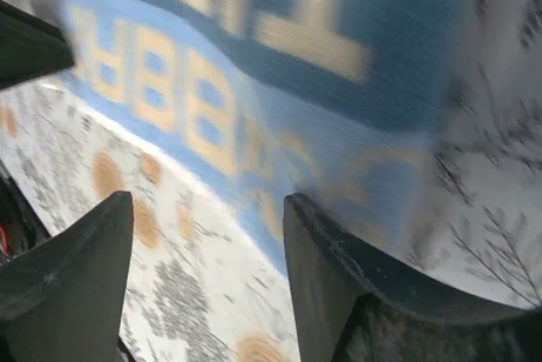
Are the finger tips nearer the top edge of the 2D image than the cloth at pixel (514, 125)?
No.

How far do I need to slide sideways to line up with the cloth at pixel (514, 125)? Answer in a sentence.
The sideways correction needed to align the end effector with the cloth at pixel (514, 125) is 7.6 cm to the right.

